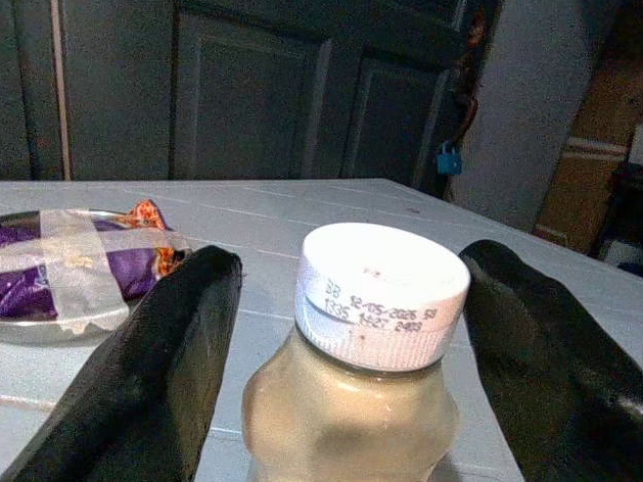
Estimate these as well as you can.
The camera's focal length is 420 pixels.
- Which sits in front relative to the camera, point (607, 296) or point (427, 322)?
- point (427, 322)
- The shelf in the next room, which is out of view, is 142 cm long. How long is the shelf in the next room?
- 142 cm
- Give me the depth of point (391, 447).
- around 3.2 inches
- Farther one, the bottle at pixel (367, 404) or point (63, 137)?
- point (63, 137)
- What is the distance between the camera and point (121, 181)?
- around 22.2 inches
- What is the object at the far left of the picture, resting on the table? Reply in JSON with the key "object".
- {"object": "a round metal dish with a purple and orange wrapped packet taped onto it"}
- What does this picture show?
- It shows two black gripper fingers on either side of a white-capped bottle on a pale surface, with a taped dish off to the left.
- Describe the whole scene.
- A bottle with a white cap and pale beige contents sits between two black gripper fingers on a light-coloured surface. To the left is a shiny dish with a purple and orange packet taped to it. Behind them are dark panelled doors, a blue padlock and a brown area that looks like cardboard.
